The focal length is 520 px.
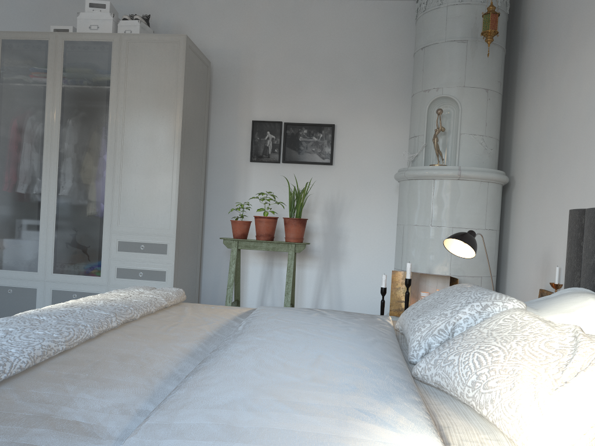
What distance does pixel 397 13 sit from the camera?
13.6 feet

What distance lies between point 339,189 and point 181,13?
199 centimetres

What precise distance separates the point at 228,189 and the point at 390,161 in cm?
136

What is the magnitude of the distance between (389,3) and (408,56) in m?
0.45

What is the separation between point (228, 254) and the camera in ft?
14.2

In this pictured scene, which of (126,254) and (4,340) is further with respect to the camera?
(126,254)

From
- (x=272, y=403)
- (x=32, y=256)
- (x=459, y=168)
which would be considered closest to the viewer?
(x=272, y=403)

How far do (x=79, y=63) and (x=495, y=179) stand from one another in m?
5.41

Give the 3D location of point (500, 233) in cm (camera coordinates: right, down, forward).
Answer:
(150, 1, 382)

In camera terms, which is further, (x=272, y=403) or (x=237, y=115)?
(x=237, y=115)

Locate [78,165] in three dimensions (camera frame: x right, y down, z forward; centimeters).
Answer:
(-261, -80, 616)

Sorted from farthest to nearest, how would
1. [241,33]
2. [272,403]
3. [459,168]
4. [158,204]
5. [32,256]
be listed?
[32,256] → [241,33] → [158,204] → [459,168] → [272,403]

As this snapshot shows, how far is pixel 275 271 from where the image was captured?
14.0 feet

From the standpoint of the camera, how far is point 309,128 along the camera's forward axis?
4210 millimetres

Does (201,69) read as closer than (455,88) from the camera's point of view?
No

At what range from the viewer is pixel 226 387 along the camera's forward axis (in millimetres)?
1039

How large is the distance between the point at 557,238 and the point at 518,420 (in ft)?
6.84

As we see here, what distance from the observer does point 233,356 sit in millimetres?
1231

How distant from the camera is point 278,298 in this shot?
428cm

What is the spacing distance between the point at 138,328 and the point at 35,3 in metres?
4.07

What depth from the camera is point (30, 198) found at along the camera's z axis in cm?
627

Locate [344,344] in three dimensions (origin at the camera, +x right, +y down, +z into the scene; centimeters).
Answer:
(12, 29, 136)

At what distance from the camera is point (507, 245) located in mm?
3627
